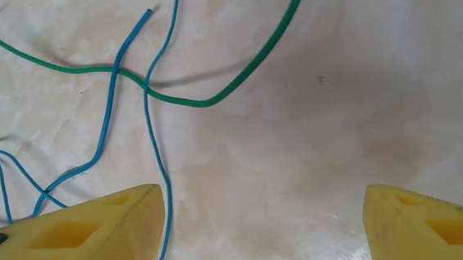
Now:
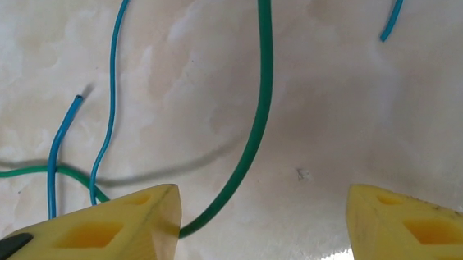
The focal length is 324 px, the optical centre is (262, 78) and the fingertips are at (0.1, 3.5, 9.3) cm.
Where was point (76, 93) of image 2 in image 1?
[147, 8]
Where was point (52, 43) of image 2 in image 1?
out of view
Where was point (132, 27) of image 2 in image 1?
out of view
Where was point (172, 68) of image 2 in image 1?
out of view
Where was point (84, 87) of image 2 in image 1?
[152, 6]
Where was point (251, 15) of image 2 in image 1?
out of view
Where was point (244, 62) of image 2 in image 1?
out of view
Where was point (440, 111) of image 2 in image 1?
[439, 35]
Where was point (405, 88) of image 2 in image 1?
[413, 15]
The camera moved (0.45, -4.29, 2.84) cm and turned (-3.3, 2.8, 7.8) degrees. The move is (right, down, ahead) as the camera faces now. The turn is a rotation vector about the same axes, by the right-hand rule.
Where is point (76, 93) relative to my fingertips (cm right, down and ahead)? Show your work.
Same point in image 1: (147, 8)
Lens distortion: small
Without the rotation = (147, 8) rotated by (3.3, -2.8, -7.8) degrees = (117, 5)
Shift in y = 5 - 93 = -88 px
Pixels from centre = 5 - 78 = -73 px
Depth = (focal length · move down - pixels from centre · move ahead) / shift = (324 · (-4.29) - (-73) · 2.84) / (-88) = (-1389.96 - (-207.32)) / (-88) = -1182.64 / (-88) = 13.4 cm
Right of the camera = (x - centre x) · depth / focal length = (76 - 262) · 13.4 / 324 = -7.7 cm
Down from the camera = (y - centre y) · depth / focal length = (93 - 78) · 13.4 / 324 = 0.6 cm
Offset = (right, down, depth) - fingertips = (-7.7, 0.6, 13.4) - (0.1, 3.5, 9.3) = (-7.8, -2.9, 4.1) cm
Would the fingertips close on that exact spot? no
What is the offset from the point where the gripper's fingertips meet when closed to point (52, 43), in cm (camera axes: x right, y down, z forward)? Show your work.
Same point in image 1: out of view, so can't triangulate
Depth ≈ 14.3 cm
Right of the camera = (x - centre x) · depth / focal length = (52 - 262) · 14.3 / 324 = -9.3 cm
Down from the camera = (y - centre y) · depth / focal length = (43 - 78) · 14.3 / 324 = -1.5 cm
Offset = (right, down, depth) - fingertips = (-9.3, -1.5, 14.3) - (0.1, 3.5, 9.3) = (-9.4, -5.0, 5.0) cm
Would the fingertips close on that exact spot? no
